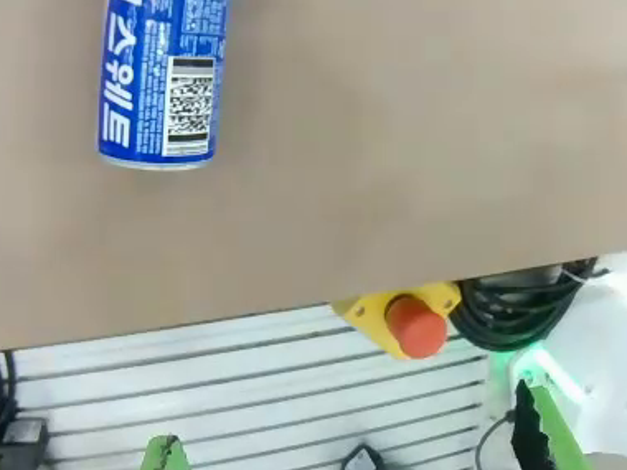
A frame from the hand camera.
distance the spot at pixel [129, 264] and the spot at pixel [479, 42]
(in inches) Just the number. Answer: 9.0
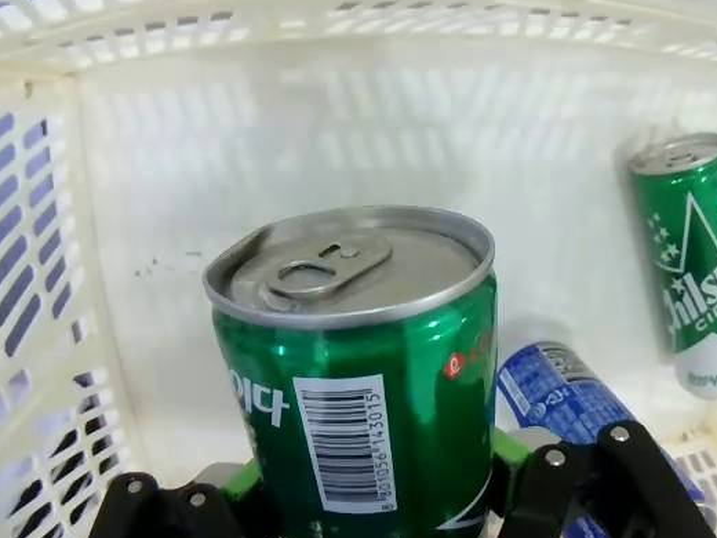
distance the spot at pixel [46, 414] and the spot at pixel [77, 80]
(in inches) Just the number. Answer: 5.8
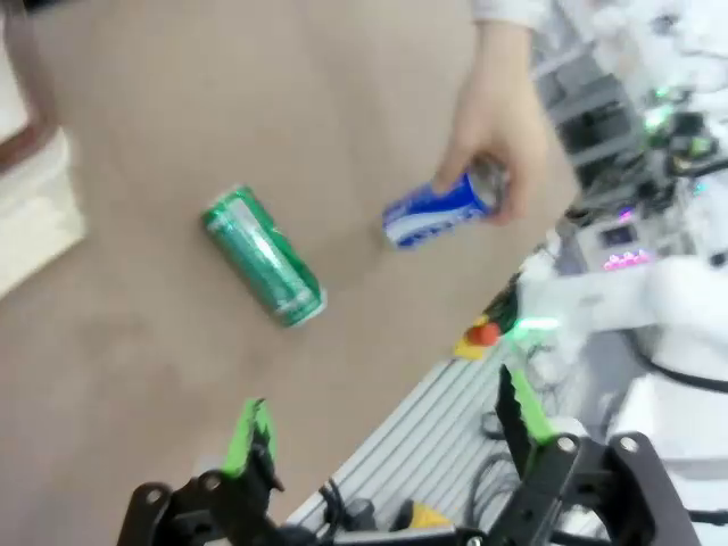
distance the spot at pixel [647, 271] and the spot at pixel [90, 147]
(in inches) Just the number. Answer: 30.9
